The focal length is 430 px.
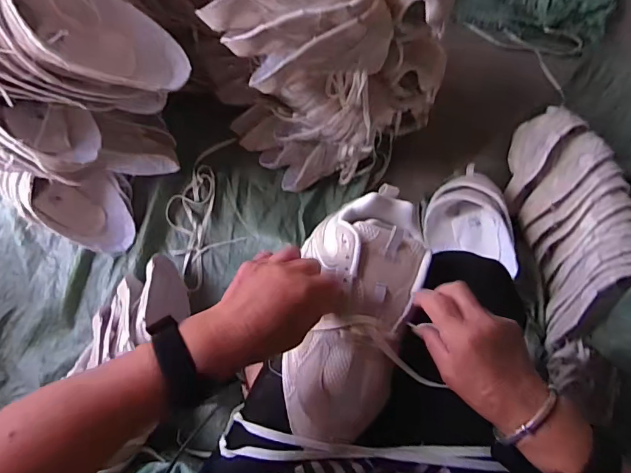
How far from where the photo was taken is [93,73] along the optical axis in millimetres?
556

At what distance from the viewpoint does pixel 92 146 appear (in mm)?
682

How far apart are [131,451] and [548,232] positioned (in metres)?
0.871

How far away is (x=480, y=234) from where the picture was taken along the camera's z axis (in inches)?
34.31

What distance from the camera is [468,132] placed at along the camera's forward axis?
1.171m

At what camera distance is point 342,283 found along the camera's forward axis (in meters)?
0.421

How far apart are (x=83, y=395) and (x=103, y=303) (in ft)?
2.048

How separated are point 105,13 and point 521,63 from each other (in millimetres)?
947

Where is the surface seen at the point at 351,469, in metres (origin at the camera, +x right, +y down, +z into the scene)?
(0.034, 0.225, 0.417)

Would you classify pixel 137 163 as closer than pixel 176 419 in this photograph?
No

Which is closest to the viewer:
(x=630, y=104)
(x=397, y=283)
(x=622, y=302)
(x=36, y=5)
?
(x=397, y=283)

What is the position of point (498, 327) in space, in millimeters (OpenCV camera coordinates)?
(151, 75, 354)

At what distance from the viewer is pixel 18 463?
0.266 m

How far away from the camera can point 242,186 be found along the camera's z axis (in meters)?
0.962

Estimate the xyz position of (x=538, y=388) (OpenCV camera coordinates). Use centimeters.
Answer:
(18.0, 12.3, 34.8)

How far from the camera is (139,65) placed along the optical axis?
63.1 cm

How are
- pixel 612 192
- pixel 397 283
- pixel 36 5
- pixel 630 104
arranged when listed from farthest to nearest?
pixel 630 104
pixel 612 192
pixel 36 5
pixel 397 283

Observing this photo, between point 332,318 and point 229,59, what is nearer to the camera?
point 332,318

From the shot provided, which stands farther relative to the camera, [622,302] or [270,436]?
[622,302]

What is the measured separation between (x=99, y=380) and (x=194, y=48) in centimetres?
76.0

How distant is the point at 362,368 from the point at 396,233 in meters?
0.134

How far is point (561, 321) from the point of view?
2.586 ft

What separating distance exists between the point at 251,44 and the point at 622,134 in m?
0.986
